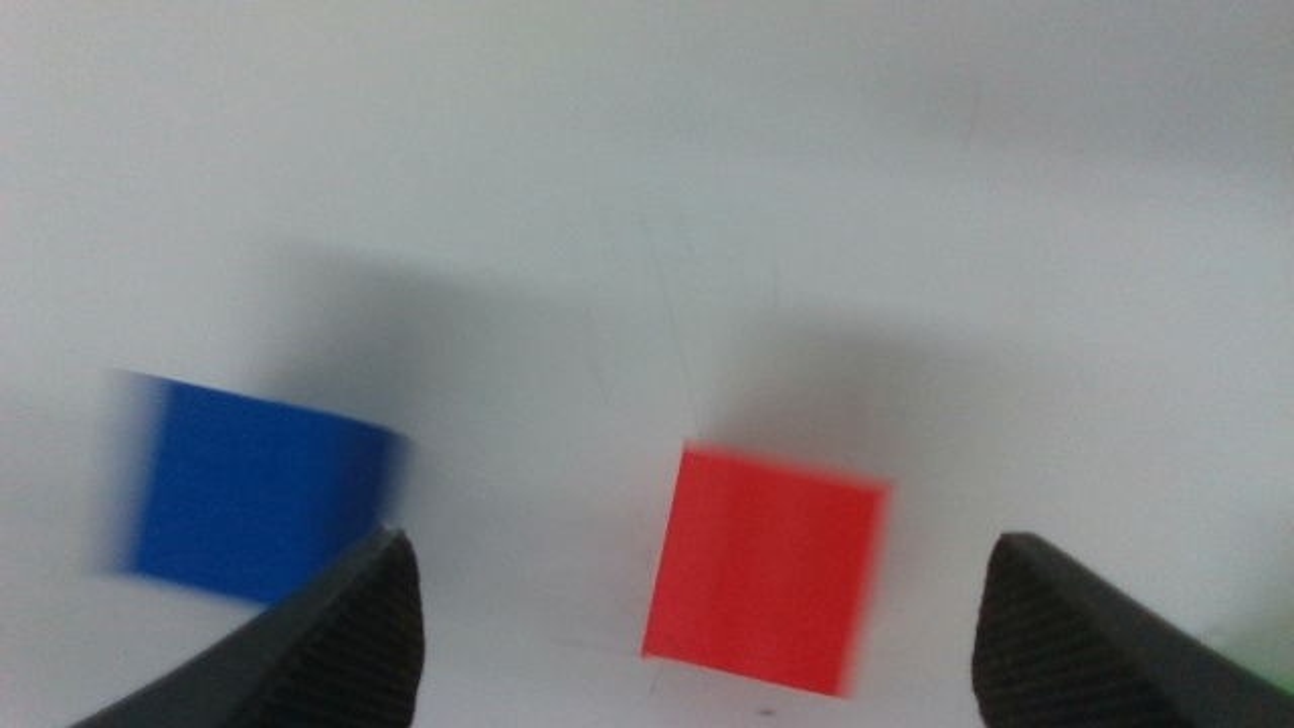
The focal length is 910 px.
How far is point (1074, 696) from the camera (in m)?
0.095
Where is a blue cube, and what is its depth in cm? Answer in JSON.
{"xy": [271, 472], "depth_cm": 20.7}
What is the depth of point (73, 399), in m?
0.254
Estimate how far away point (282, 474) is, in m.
0.208
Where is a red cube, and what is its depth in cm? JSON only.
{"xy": [771, 555], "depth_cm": 20.7}
